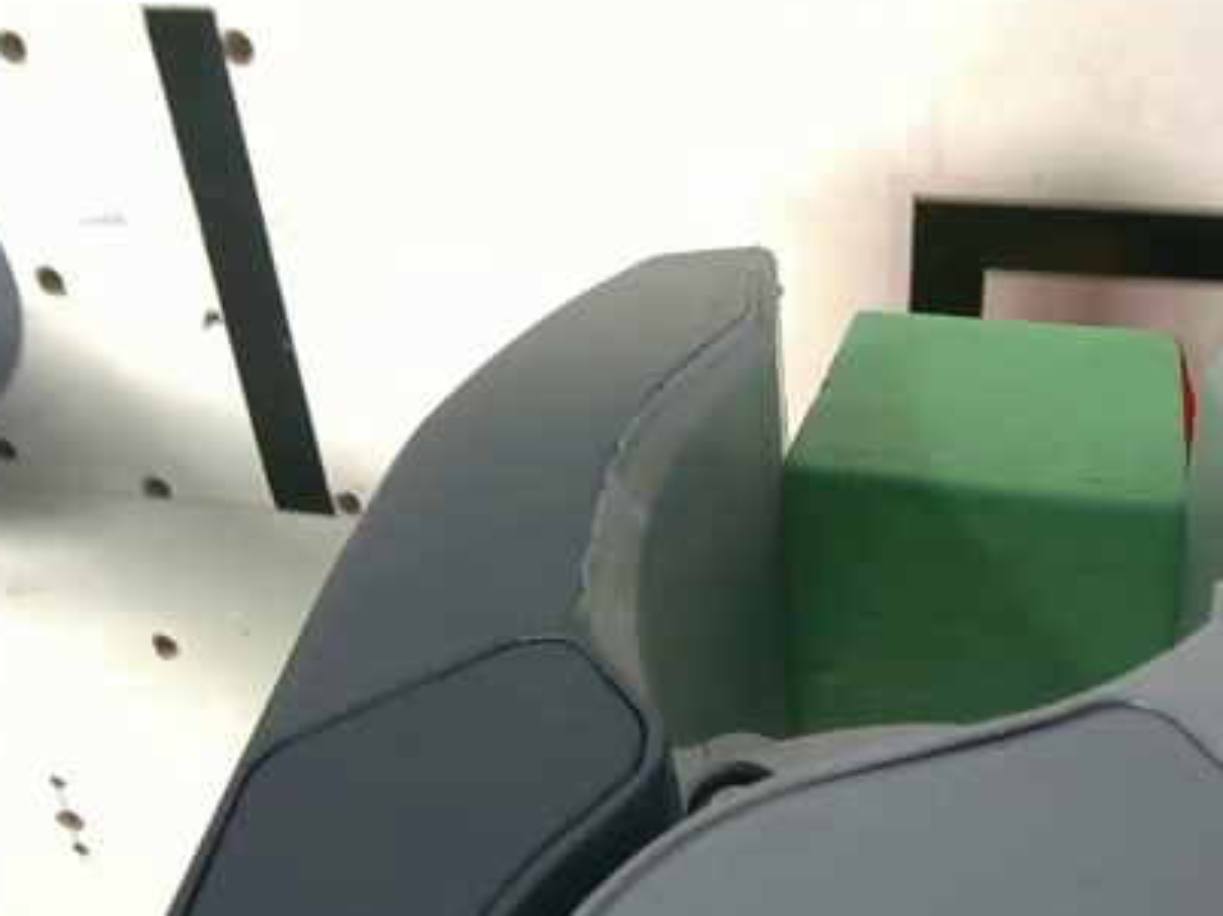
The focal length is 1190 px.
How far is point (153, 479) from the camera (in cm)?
36.3
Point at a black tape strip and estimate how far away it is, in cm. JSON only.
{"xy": [187, 47], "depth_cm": 29.4}
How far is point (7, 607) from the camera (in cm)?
40.2
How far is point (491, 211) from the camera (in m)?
0.301
